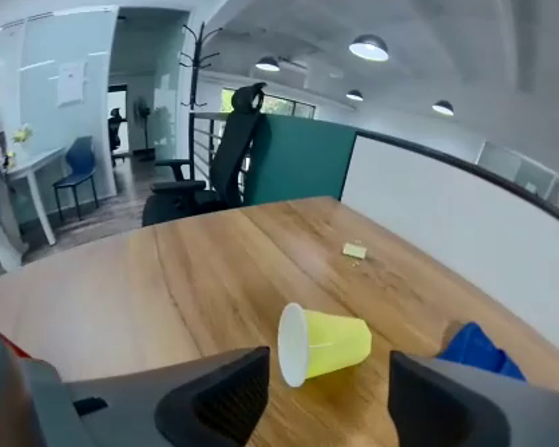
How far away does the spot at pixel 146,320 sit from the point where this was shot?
20.8 cm
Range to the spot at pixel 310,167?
75.2 cm
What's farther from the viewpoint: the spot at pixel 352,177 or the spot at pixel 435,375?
The spot at pixel 352,177
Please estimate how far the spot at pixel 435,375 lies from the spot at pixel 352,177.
56.1 cm
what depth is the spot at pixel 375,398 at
13.5 cm
